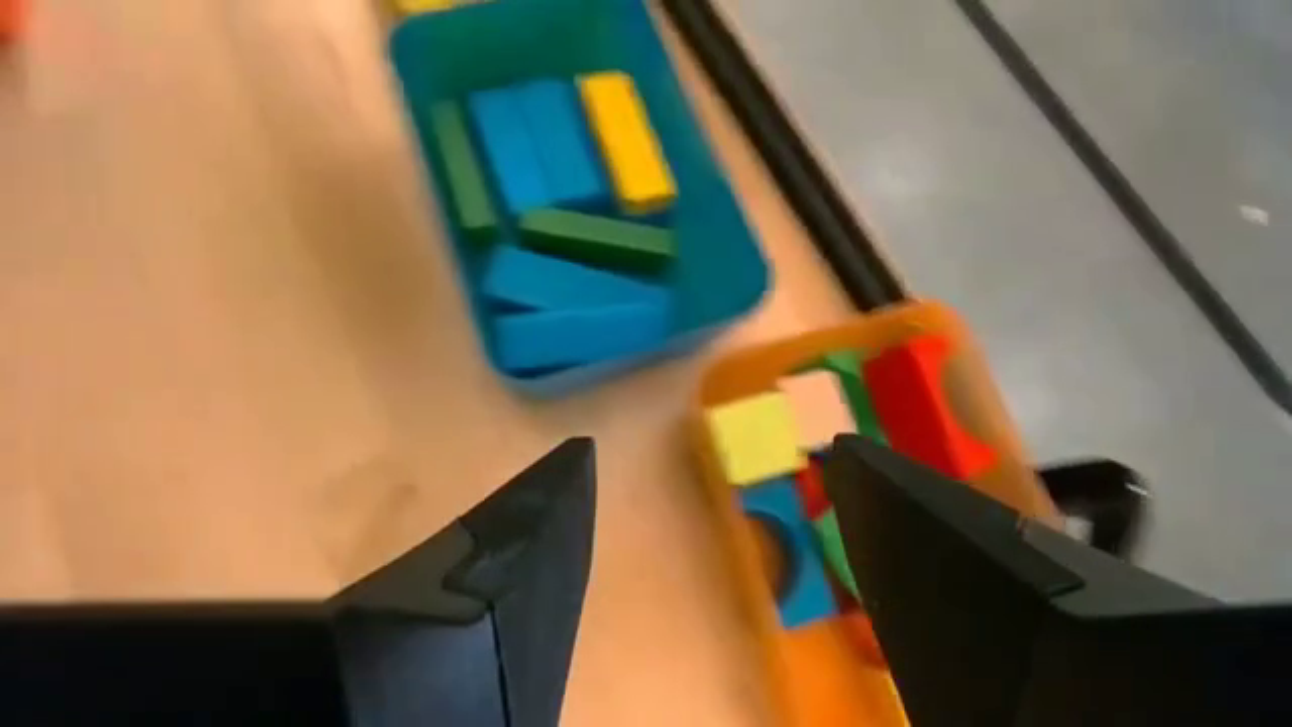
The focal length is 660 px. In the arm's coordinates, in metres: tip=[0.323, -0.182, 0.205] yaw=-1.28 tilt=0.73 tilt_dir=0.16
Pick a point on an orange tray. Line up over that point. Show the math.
Orange tray: at (949, 344)
Spot straight below the gripper: (613, 560)
Error right in the image ~ 0.140 m
Error up in the image ~ 0.087 m
Image right, in the arm's axes = (cos(yaw), sin(yaw)) = (cos(-1.28), sin(-1.28)) = (0.287, -0.958)
Image up, in the arm's axes = (-sin(yaw), cos(yaw)) = (0.958, 0.287)
Move = error right * image right + error up * image up = 0.140 * (0.287, -0.958) + 0.087 * (0.958, 0.287) = (0.124, -0.109) m
Target = tip + move = (0.323, -0.182) + (0.124, -0.109) = (0.447, -0.291) m
Distance to move = sqrt(0.124**2 + (-0.109)**2) = 0.165 m
Lined up before the move (within 0.02 m)? 0.165 >= 0.02, so no
